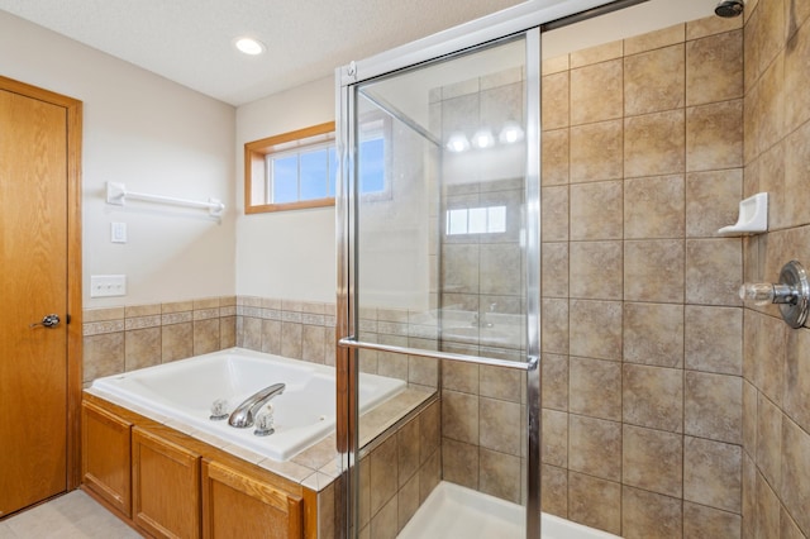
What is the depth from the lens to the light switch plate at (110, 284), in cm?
221.7
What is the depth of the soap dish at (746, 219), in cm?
122.0
